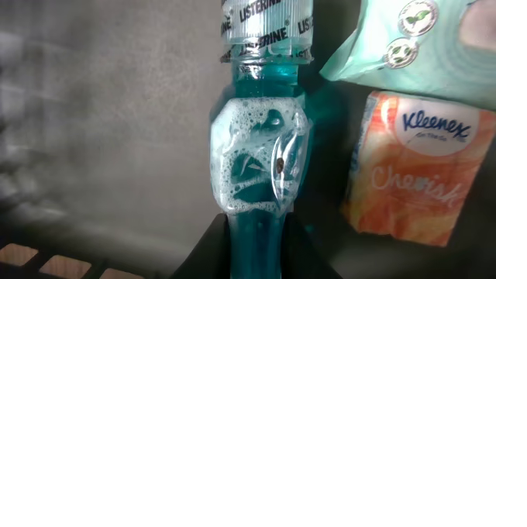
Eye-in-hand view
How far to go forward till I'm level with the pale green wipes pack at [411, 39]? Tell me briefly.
About 5.0 cm along the axis.

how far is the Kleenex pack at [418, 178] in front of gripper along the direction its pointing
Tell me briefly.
Around 3.1 cm forward.

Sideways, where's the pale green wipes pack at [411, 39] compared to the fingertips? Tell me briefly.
Estimate: 7.3 cm right.

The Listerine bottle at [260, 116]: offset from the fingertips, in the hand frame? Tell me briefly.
The move is 0.4 cm right, 4.6 cm up and 0.2 cm back.

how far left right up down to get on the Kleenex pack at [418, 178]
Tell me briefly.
Translate 8.4 cm right and 0.1 cm up.

